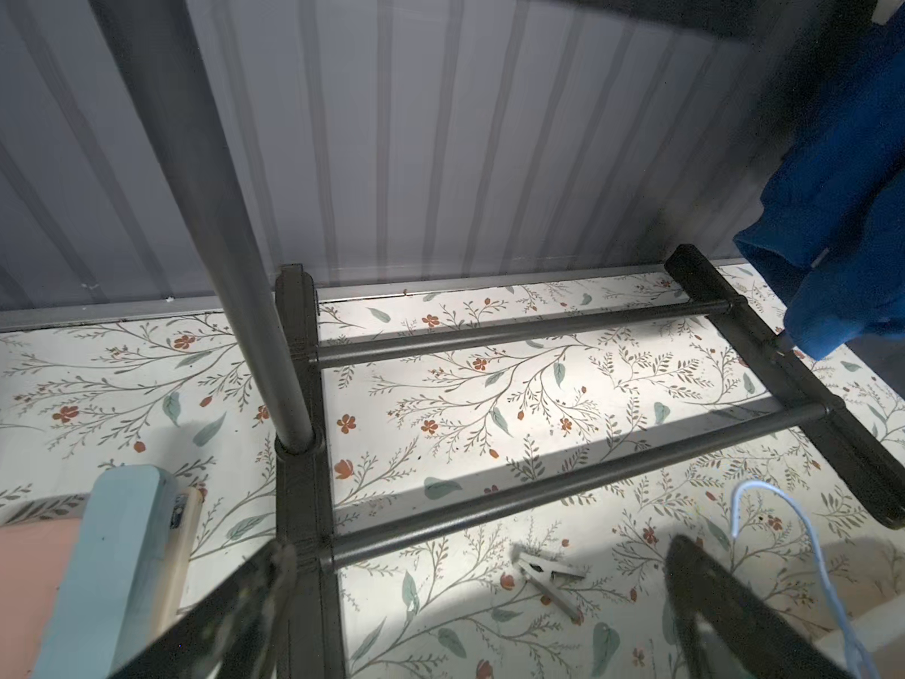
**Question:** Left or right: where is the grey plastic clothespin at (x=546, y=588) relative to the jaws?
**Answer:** right

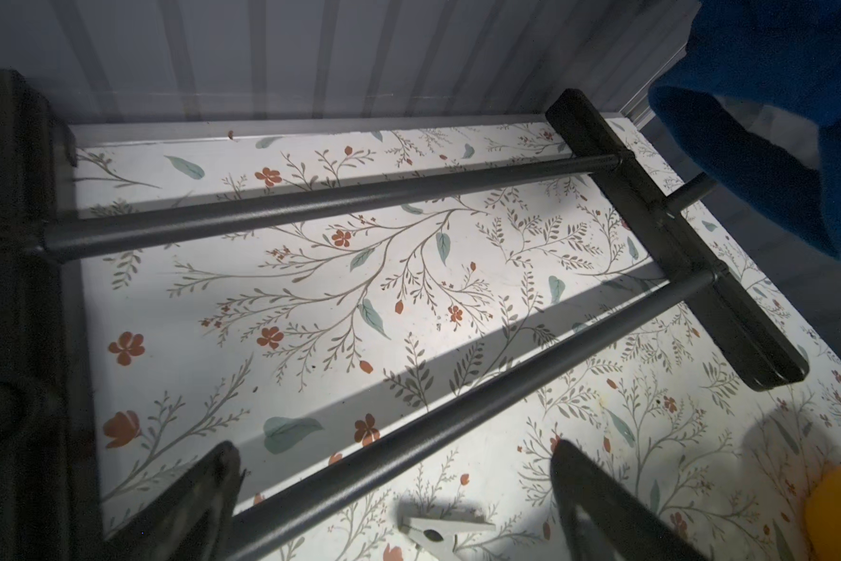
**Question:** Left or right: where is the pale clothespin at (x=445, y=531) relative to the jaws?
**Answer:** right

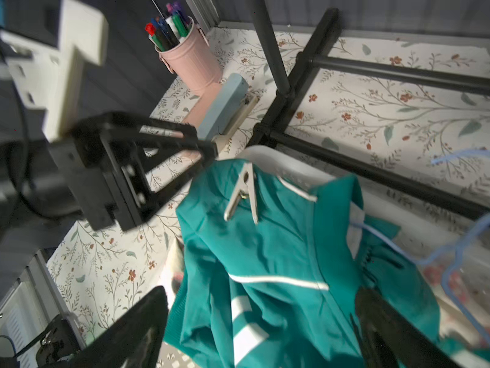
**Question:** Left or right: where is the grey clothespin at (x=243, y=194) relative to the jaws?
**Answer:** left

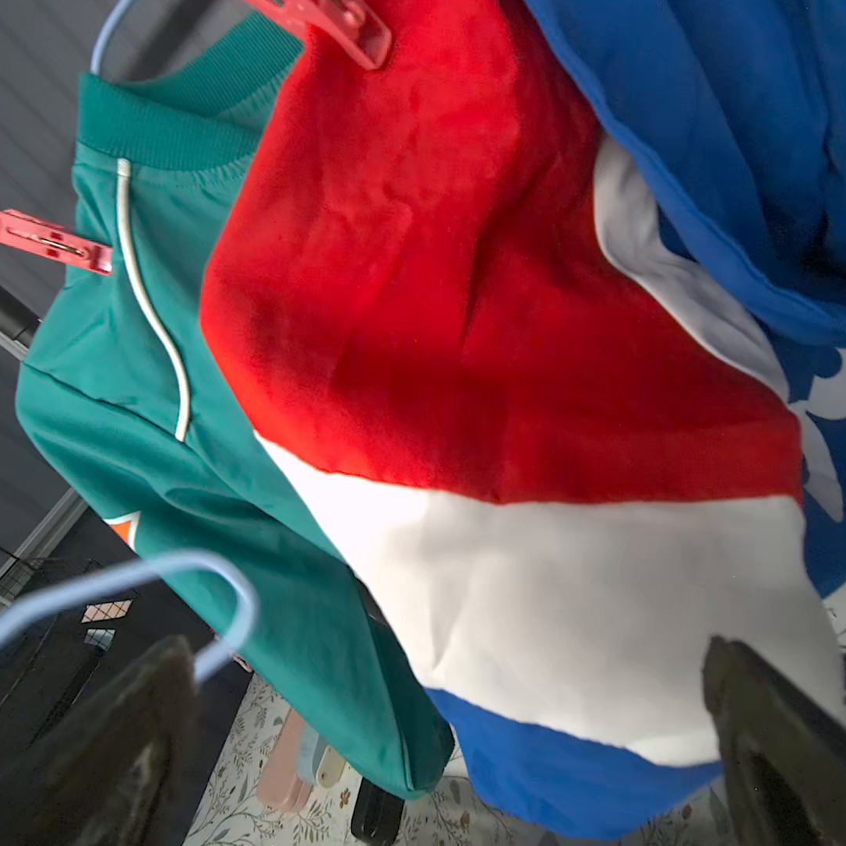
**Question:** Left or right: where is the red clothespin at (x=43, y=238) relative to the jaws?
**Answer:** left

